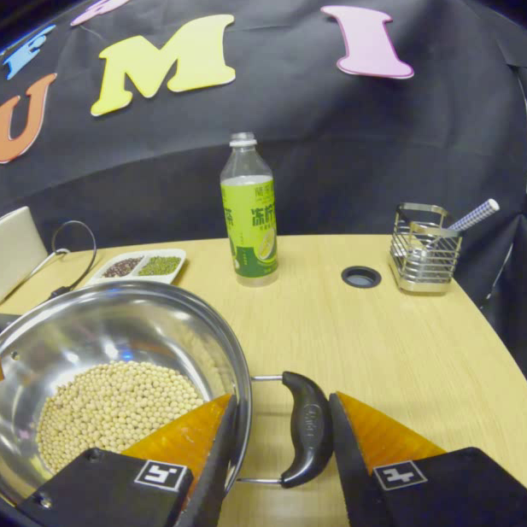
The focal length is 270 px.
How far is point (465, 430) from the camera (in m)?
0.16
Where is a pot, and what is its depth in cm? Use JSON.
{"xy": [130, 320], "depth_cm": 23.2}
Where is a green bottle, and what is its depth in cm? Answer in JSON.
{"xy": [248, 175], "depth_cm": 27.9}
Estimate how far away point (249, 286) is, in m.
0.36
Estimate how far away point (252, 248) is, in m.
0.33
